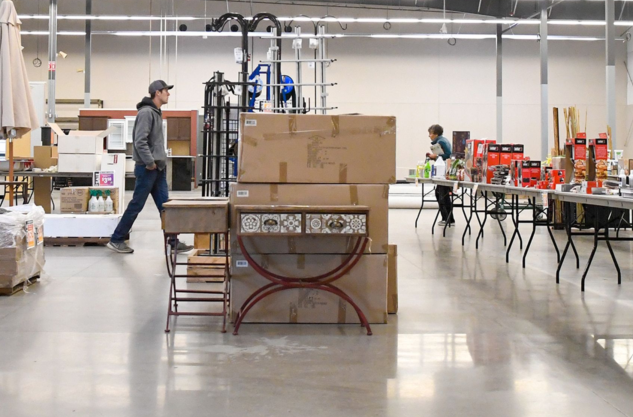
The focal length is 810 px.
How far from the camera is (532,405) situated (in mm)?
3434

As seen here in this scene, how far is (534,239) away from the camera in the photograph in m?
10.5

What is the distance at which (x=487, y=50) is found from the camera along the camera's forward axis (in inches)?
940

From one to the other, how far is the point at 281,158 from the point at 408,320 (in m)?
1.28

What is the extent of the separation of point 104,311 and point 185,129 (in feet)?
53.0

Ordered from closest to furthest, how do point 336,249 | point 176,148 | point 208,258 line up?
1. point 336,249
2. point 208,258
3. point 176,148

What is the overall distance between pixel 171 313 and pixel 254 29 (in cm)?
634

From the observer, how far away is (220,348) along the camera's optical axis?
4392mm

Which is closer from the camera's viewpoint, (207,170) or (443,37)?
(207,170)

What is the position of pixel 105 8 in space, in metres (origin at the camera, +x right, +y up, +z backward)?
(-5.99, 5.69, -22.25)

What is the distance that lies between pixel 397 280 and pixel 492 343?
5.92ft

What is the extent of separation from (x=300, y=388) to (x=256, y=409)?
37cm

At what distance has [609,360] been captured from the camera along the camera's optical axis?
422 centimetres

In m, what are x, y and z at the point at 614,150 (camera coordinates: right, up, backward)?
(4.69, 0.95, -13.18)

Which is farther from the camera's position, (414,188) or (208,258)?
(414,188)

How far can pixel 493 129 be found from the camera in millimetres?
23956

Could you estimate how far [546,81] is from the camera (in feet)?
65.4

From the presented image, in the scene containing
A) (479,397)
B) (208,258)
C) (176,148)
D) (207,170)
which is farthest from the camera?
(176,148)

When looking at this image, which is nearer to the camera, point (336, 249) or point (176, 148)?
point (336, 249)

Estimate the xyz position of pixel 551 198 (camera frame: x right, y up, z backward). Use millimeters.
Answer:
(2095, 108, -7493)

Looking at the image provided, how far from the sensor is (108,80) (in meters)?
22.8

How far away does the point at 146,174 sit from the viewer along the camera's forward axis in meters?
7.28

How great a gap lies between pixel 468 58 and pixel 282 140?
1993 cm
